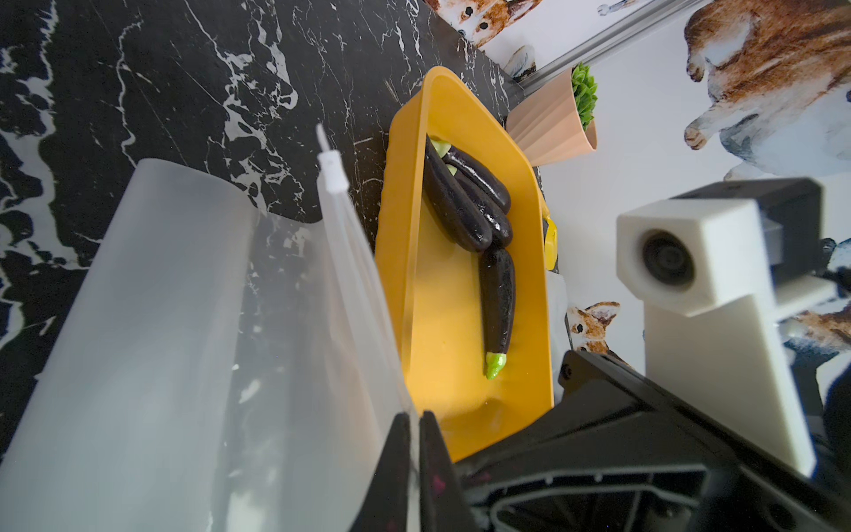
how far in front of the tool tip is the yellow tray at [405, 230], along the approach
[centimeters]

The yellow tray at [405, 230]: 14.8cm.

